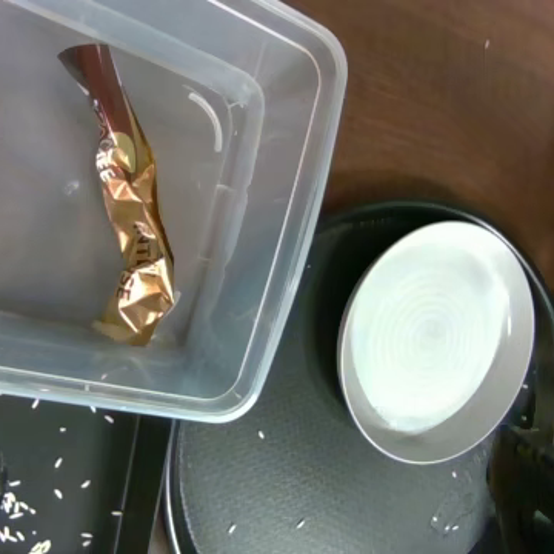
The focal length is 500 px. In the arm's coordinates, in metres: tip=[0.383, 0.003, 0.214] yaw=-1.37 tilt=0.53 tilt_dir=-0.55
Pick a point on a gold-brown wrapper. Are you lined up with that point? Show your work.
Gold-brown wrapper: at (142, 302)
Where the gripper would land: (117, 312)
Error right in the picture ≈ 0.013 m
Error up in the picture ≈ 0.005 m
Picture right, in the arm's axes = (cos(yaw), sin(yaw)) = (cos(-1.37), sin(-1.37)) = (0.199, -0.980)
Picture up, in the arm's axes = (-sin(yaw), cos(yaw)) = (0.980, 0.199)
Move = error right × picture right + error up × picture up = 0.013 × (0.199, -0.980) + 0.005 × (0.980, 0.199) = (0.007, -0.012) m
Goal = tip + move = (0.383, 0.003) + (0.007, -0.012) = (0.390, -0.009) m
Length of the move = √(0.007² + (-0.012)²) = 0.014 m
Lined up (within 0.02 m)? 0.014 < 0.02, so yes
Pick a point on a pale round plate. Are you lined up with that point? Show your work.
Pale round plate: at (436, 340)
Where the gripper would land: (117, 312)
Error right in the picture ≈ 0.251 m
Error up in the picture ≈ -0.038 m
Picture right, in the arm's axes = (cos(yaw), sin(yaw)) = (cos(-1.37), sin(-1.37)) = (0.199, -0.980)
Picture up, in the arm's axes = (-sin(yaw), cos(yaw)) = (0.980, 0.199)
Move = error right × picture right + error up × picture up = 0.251 × (0.199, -0.980) + (-0.038) × (0.980, 0.199) = (0.013, -0.254) m
Goal = tip + move = (0.383, 0.003) + (0.013, -0.254) = (0.396, -0.251) m
Length of the move = √(0.013² + (-0.254)²) = 0.254 m
Lined up (within 0.02 m)? 0.254 ≥ 0.02, so no
